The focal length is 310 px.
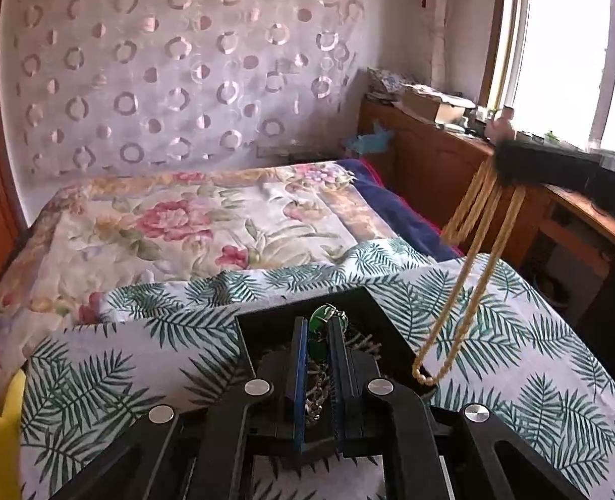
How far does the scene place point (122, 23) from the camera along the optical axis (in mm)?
1166

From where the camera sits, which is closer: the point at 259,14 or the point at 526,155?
the point at 526,155

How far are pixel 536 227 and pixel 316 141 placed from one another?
1532 mm

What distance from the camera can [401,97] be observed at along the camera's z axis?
5.780ft

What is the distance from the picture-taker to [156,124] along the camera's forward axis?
1.623 m

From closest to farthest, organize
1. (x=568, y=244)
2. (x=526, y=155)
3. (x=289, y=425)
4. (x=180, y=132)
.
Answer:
(x=289, y=425) < (x=526, y=155) < (x=568, y=244) < (x=180, y=132)

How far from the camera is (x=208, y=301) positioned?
0.685 m

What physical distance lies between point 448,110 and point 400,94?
39.6cm

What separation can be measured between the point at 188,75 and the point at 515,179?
6.315ft

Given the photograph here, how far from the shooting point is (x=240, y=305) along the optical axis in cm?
33.6

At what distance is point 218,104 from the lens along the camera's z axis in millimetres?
1719

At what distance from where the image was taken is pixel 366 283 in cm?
38.2

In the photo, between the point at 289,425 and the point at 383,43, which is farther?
the point at 383,43

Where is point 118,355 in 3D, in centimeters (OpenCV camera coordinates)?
(-19.3, 10.6, 26.0)

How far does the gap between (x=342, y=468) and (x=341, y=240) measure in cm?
78.8

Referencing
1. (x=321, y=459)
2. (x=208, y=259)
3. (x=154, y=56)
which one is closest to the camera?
(x=321, y=459)

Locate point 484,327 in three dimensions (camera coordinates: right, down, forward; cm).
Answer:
(21.8, 9.7, 33.1)

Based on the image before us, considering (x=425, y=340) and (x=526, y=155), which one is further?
(x=425, y=340)

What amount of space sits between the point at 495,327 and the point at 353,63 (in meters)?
2.067

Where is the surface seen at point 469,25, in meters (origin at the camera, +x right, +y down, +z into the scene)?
(1.050, -1.480, 1.428)

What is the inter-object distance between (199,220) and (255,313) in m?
0.808

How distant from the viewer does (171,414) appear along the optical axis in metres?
0.064

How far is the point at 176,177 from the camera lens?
120.9 cm
